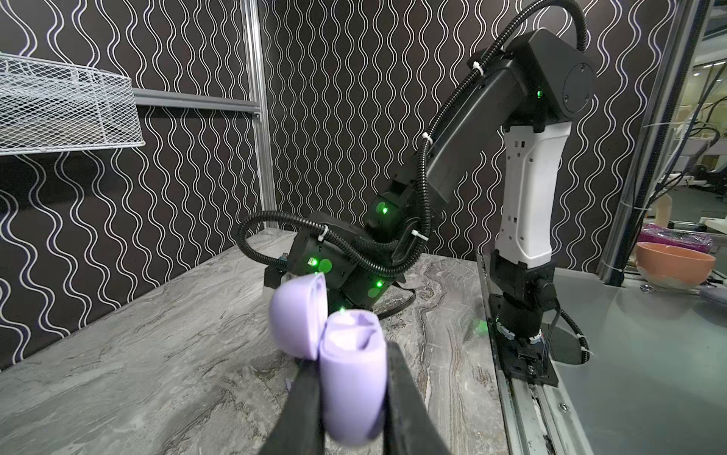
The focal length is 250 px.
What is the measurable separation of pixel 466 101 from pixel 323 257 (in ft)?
0.76

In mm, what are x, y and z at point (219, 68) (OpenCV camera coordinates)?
(-404, -392, 742)

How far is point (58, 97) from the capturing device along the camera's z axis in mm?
358

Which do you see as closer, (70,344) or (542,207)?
(542,207)

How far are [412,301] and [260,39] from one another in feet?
2.84

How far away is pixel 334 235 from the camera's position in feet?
0.89

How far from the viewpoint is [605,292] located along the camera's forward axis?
0.58 metres

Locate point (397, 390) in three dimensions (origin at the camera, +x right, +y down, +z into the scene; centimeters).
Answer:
(1.0, 4.1, 6.3)

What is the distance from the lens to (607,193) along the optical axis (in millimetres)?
595

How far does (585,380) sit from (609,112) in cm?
51.6

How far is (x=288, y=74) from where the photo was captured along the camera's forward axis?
2.681ft

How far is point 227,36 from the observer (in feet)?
2.47

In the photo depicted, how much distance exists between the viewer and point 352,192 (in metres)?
0.84

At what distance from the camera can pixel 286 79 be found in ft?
2.71

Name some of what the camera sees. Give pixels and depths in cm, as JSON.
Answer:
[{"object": "lid", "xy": [294, 319], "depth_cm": 7.0}, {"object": "lavender case", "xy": [352, 389], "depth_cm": 6.3}]

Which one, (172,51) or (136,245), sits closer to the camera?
(136,245)

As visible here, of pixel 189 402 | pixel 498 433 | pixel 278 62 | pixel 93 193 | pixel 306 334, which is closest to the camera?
pixel 306 334

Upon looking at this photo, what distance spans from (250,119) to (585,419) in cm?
100.9
